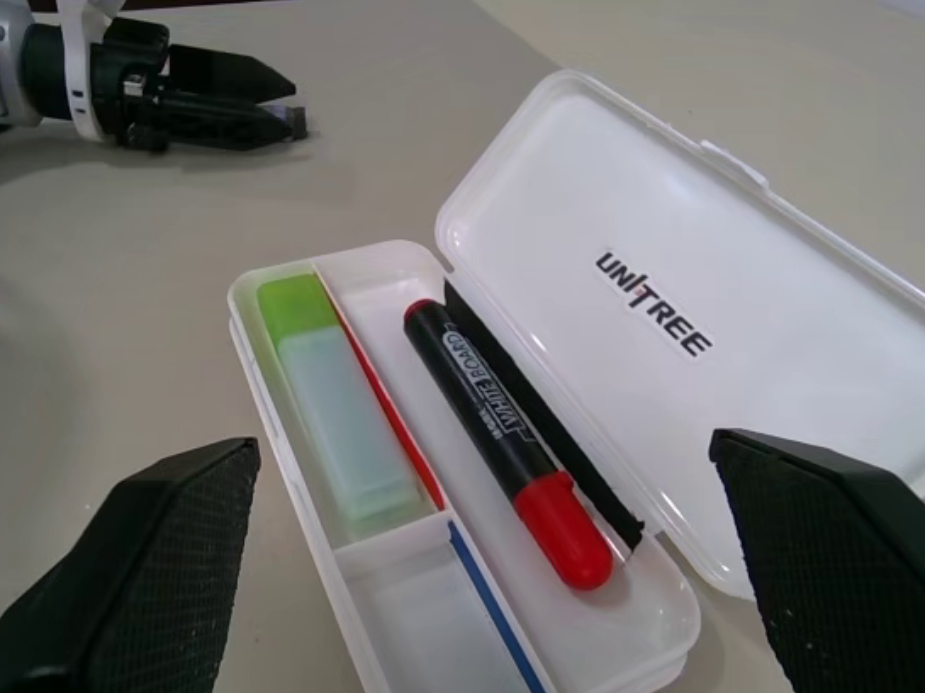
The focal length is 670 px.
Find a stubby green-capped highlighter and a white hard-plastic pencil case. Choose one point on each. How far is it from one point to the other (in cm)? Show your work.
Stubby green-capped highlighter: at (336, 394), depth ≈ 23.0 cm
White hard-plastic pencil case: at (613, 338), depth ≈ 21.6 cm
Difference in the image plane ≈ 9.3 cm
Depth difference = 23.0 − 21.6 = 1.4 cm
Total distance = √(difference in the image plane² + depth difference²) = √(9.3² + 1.4²) = 9.4 cm
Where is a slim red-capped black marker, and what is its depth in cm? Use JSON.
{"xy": [510, 444], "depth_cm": 21.5}
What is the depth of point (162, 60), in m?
0.339
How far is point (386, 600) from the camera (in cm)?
19.4
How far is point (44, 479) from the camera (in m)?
0.220
